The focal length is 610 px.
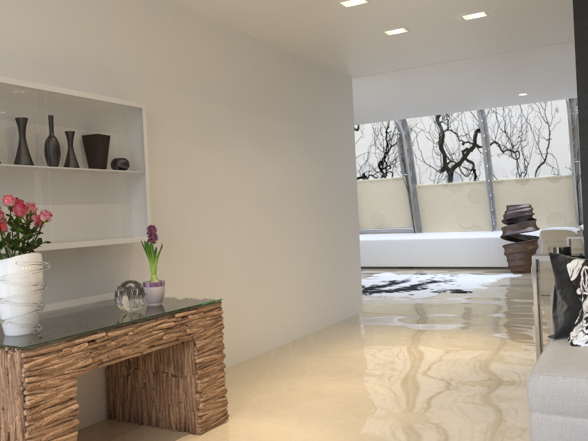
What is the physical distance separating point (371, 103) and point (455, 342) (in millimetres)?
4804

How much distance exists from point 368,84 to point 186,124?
3.92 meters

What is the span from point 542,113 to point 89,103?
959cm

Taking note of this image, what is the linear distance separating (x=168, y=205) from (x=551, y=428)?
2.88 m

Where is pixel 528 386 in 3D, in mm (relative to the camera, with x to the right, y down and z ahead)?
(1155, 816, 3030)

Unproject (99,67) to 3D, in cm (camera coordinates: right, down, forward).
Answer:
(-127, -100, 395)

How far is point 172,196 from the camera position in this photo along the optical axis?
4.54 meters

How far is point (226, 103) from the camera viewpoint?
17.0 feet

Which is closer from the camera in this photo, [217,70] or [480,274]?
[217,70]

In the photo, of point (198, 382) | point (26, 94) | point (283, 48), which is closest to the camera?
point (26, 94)

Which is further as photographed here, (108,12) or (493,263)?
(493,263)

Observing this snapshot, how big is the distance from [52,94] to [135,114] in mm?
658

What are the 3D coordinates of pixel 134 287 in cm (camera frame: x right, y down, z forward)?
(-87, 37, 330)

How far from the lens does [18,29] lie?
11.2ft

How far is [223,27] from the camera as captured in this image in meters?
5.18

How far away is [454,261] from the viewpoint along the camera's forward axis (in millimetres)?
12181

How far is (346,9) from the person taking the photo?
16.4ft

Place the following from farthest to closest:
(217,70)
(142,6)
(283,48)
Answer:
(283,48)
(217,70)
(142,6)

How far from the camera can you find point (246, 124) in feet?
17.9

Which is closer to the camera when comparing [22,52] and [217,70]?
[22,52]

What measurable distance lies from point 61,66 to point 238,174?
1946mm

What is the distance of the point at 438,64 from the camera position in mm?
7061

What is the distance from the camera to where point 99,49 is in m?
3.95
